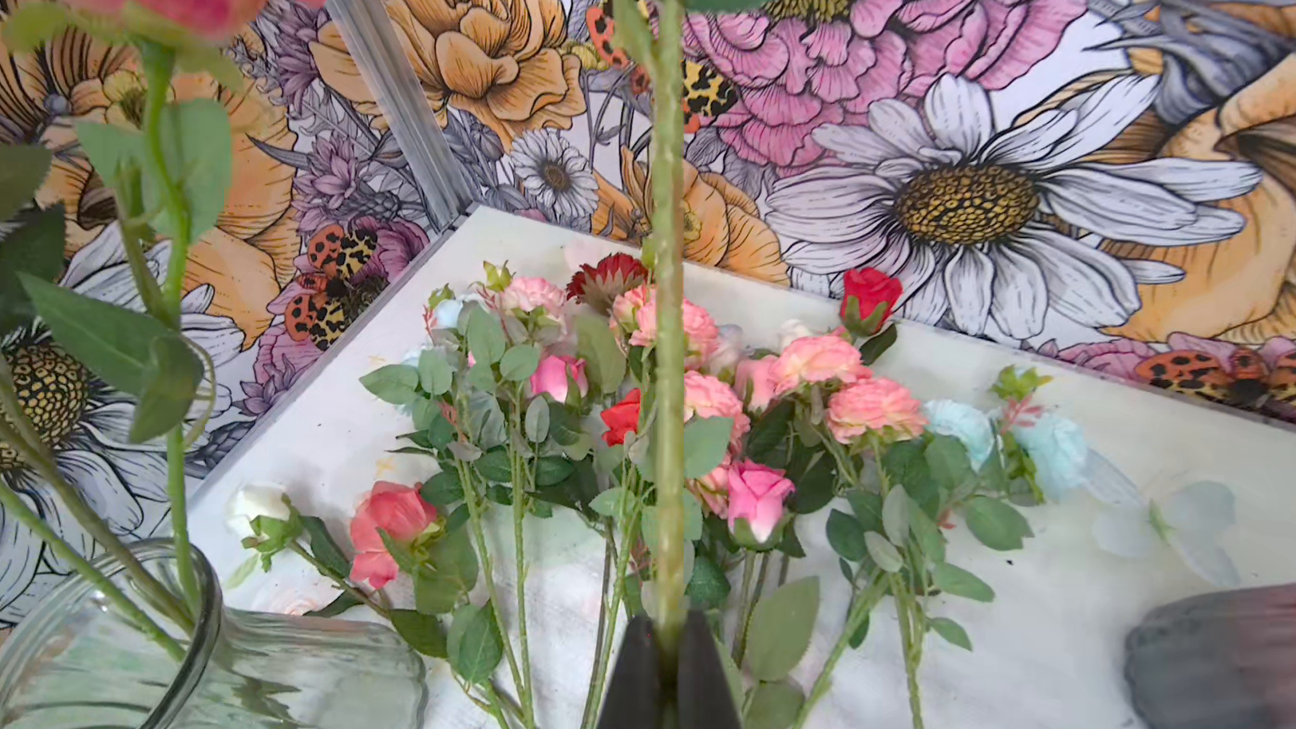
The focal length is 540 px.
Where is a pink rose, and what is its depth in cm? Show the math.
Location: (871, 406)
Edge pixels: (828, 412), (919, 405)
Size in the image = √((919 − 828)² + (412 − 405)²) = 91 px
Physical size ≈ 6.7 cm
Distance from the camera = focal length × physical size / size in the image = 540 × 6.7 / 91 = 39.8 cm
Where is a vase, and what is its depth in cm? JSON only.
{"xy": [281, 699], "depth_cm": 28.6}
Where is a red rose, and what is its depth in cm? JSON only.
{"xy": [622, 417], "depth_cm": 45.8}
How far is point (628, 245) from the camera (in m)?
0.68
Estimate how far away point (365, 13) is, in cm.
58.9
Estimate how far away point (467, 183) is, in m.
0.75
